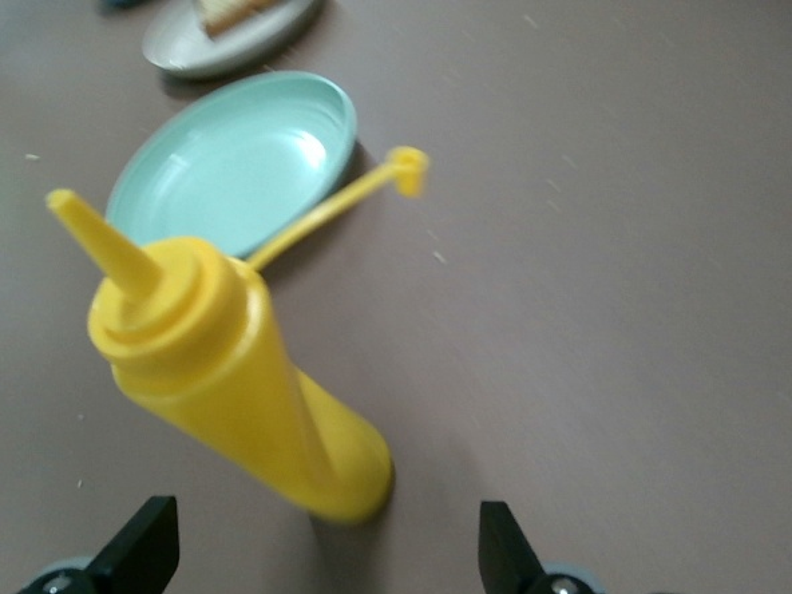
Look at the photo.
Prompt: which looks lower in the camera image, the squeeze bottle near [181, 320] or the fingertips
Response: the fingertips

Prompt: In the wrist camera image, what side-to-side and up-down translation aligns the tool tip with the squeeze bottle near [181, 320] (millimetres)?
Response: left: 36, up: 64

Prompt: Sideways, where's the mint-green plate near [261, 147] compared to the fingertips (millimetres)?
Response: left: 69

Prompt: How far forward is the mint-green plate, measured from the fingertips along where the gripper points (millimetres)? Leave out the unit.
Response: 263

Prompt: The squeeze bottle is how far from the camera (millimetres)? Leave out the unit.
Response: 129

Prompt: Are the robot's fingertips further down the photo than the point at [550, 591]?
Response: no

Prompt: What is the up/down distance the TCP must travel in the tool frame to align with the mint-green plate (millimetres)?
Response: up: 168

